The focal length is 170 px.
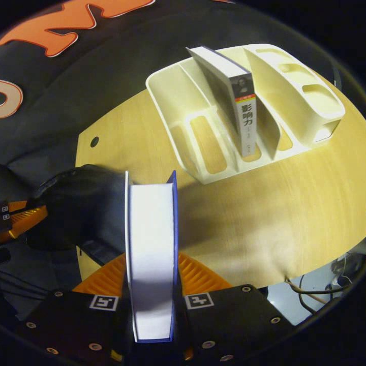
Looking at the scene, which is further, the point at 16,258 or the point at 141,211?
the point at 16,258

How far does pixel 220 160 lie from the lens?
0.36 meters

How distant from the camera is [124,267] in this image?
0.10 meters

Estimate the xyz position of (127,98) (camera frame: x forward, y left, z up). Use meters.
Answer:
(0.585, 0.213, 0.409)

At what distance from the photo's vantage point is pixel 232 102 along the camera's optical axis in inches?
7.64

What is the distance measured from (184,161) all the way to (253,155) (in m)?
0.16

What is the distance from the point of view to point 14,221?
0.582ft

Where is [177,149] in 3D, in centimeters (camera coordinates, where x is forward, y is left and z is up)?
(26.1, 0.6, 6.2)

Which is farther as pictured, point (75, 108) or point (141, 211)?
point (75, 108)

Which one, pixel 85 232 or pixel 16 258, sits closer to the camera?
pixel 85 232

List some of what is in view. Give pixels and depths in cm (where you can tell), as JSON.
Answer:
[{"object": "schoolbag", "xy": [79, 203]}, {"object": "cream bookshelf", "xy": [170, 96], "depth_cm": 33.5}]

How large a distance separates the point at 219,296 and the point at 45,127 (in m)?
0.87

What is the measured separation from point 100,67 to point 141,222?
0.57 metres

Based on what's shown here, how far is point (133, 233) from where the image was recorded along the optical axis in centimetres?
10.3

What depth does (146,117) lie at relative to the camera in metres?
0.51

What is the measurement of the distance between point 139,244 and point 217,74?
0.23 metres

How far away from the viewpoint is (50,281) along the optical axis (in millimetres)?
728

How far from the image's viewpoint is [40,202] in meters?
0.25
